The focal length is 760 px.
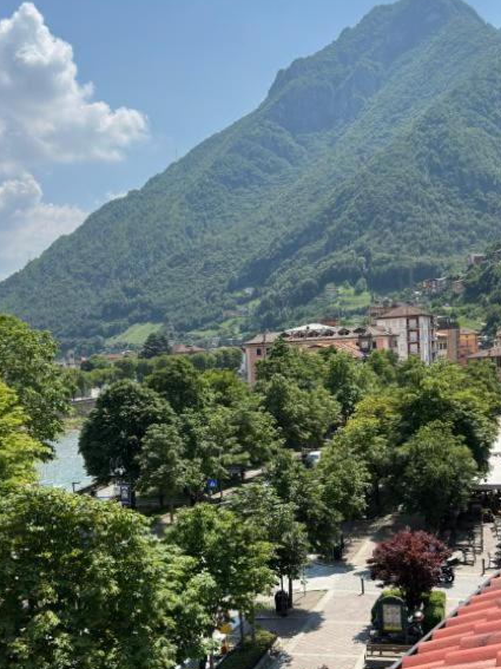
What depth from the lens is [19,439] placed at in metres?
26.1

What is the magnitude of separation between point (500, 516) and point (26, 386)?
26534 millimetres

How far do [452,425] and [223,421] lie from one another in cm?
2000

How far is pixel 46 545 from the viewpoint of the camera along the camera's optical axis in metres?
13.8

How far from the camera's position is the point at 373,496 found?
44288 millimetres

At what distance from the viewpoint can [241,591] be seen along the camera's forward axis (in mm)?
21001

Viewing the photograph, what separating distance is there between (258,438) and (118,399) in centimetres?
1081

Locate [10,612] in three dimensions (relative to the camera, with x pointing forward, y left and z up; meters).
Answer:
(13.17, 4.25, -4.93)

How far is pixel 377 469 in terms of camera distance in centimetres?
4118

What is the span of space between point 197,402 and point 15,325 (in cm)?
2396

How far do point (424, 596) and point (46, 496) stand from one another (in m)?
16.3

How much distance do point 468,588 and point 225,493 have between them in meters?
26.7

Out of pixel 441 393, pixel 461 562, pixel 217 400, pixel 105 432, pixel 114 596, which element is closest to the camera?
pixel 114 596

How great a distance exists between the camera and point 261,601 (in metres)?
31.0

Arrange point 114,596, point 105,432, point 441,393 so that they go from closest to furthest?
point 114,596 → point 441,393 → point 105,432

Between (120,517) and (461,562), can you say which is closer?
(120,517)

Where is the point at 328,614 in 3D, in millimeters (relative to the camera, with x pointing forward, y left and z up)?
(28299, -2991, -10788)

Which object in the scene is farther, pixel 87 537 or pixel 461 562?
pixel 461 562

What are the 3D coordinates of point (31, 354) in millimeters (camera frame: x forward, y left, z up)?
(42785, 12099, -1239)

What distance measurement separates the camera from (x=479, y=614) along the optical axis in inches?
293

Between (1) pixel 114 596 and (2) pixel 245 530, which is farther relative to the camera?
(2) pixel 245 530

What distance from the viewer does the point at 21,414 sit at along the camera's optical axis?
2909cm

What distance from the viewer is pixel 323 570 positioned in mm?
34730
